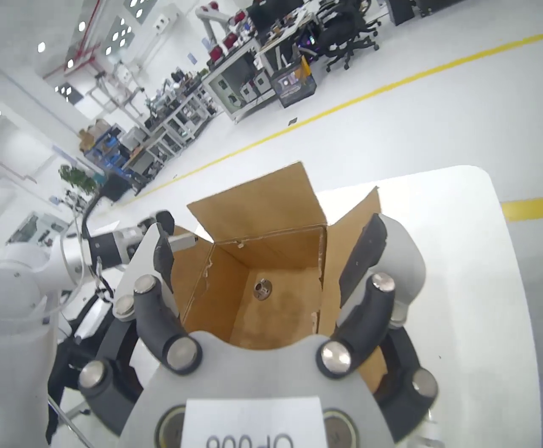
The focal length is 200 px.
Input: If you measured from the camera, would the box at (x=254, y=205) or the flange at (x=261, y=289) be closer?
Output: The box
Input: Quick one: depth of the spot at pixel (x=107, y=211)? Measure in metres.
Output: 5.859 m
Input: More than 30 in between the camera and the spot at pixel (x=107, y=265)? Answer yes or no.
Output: No
